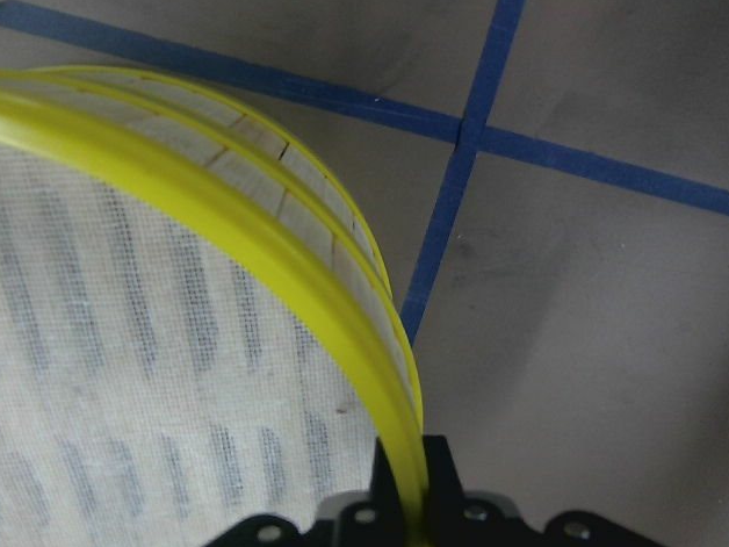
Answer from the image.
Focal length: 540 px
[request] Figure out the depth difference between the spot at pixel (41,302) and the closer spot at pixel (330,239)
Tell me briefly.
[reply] Roughly 1.0 inches.
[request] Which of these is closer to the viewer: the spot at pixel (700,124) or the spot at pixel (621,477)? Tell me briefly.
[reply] The spot at pixel (700,124), it seems.
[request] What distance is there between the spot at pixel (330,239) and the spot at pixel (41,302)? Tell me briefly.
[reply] Somewhere around 3.3 inches.
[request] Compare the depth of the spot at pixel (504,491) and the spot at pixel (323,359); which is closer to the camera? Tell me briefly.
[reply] The closer one is the spot at pixel (323,359).
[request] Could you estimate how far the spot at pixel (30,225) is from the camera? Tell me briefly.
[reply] The camera is 5.3 inches from the spot at pixel (30,225).
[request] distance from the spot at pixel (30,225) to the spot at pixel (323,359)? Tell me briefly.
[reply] Best guess: 3.2 inches.
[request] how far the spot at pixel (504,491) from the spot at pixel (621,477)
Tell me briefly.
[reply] Around 2.5 inches.
